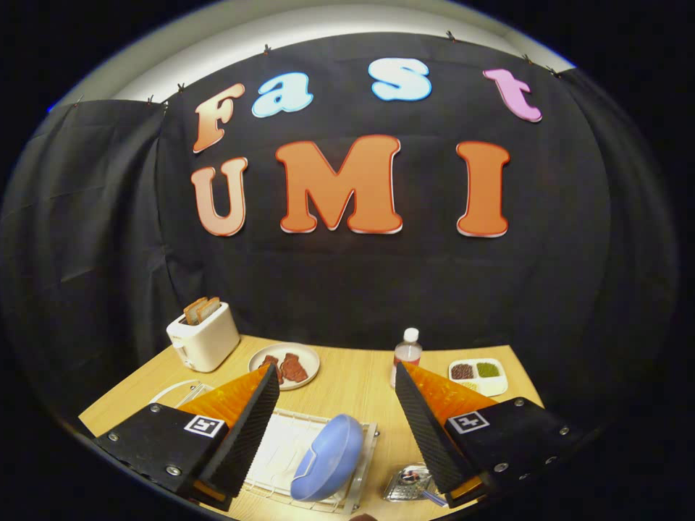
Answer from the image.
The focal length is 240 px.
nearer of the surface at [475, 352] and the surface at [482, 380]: The surface at [482, 380].
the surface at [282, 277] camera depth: 28 inches.
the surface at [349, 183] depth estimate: 23 inches.
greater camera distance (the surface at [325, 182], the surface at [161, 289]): The surface at [161, 289].
